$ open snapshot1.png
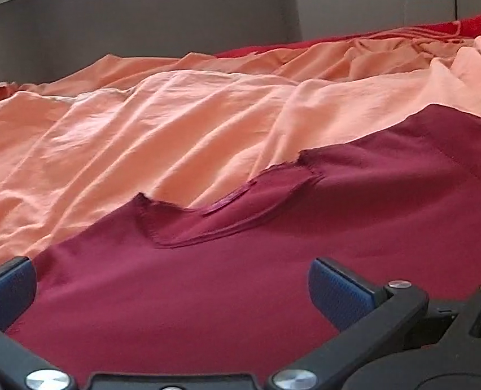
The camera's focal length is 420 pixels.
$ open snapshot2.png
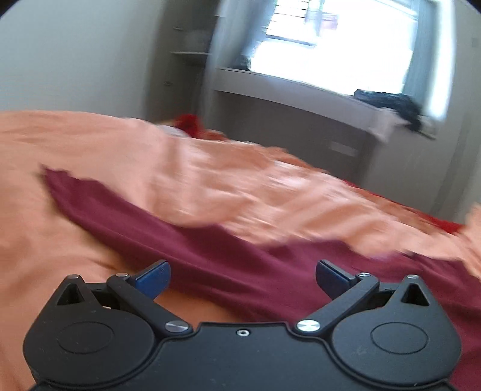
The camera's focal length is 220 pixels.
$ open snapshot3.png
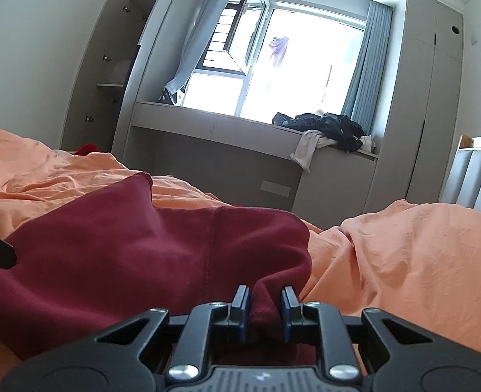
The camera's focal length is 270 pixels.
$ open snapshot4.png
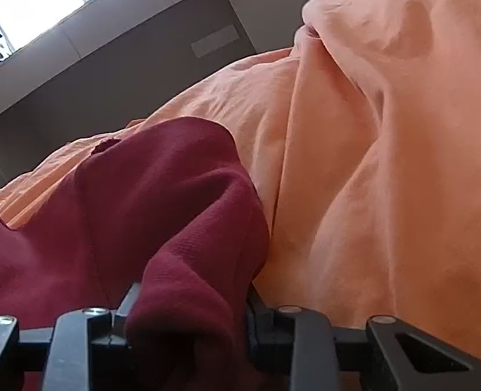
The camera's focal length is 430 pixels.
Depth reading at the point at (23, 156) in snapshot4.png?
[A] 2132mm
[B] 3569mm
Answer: [A]
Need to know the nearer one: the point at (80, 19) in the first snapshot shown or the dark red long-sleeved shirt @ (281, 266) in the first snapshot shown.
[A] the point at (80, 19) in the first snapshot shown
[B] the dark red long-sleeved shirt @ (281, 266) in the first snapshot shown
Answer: [B]
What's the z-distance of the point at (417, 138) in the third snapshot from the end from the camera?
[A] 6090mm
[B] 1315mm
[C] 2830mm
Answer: [B]
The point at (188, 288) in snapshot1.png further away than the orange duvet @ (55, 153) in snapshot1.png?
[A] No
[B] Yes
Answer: [A]
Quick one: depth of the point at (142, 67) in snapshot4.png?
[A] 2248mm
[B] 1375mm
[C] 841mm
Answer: [A]
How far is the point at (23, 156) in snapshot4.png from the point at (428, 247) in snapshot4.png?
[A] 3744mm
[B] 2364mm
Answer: [B]
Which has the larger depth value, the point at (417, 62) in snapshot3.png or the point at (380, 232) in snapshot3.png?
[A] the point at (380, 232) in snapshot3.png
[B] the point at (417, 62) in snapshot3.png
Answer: [B]
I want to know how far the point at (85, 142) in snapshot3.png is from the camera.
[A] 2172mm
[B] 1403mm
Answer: [A]
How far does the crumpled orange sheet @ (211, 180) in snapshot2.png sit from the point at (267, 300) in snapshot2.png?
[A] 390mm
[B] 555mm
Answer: [A]
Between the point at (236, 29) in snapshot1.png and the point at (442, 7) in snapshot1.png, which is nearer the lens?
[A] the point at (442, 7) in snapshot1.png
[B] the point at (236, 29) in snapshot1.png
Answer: [A]
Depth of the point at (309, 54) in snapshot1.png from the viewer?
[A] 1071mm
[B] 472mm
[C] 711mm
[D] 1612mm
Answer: [A]
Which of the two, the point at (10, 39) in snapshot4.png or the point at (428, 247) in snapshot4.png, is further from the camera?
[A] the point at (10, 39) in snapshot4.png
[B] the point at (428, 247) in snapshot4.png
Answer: [A]
